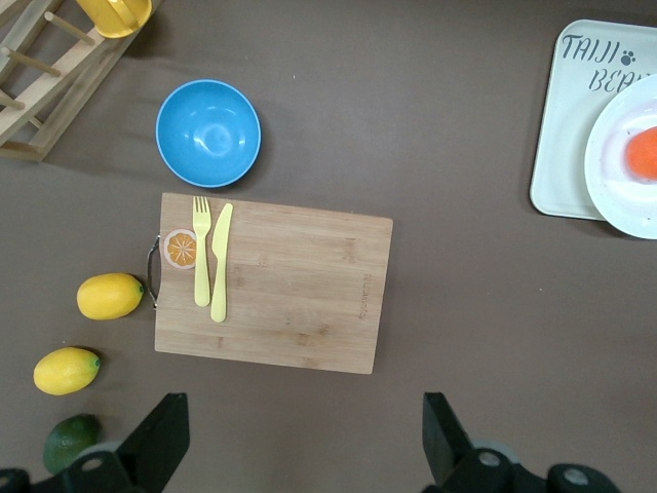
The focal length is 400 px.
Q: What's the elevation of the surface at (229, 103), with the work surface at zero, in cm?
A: Approx. 2.7 centimetres.
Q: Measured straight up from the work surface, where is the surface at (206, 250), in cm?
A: Approx. 1.6 centimetres.
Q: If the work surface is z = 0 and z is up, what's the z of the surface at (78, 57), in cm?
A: Approx. 5.8 centimetres.
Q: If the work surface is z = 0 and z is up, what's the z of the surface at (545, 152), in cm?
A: Approx. 0.0 centimetres.
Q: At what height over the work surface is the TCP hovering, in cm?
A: Approx. 42.5 centimetres.
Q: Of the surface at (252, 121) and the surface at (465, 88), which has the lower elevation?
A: The surface at (465, 88).
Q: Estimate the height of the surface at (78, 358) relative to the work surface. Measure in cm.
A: Approx. 3.8 centimetres.
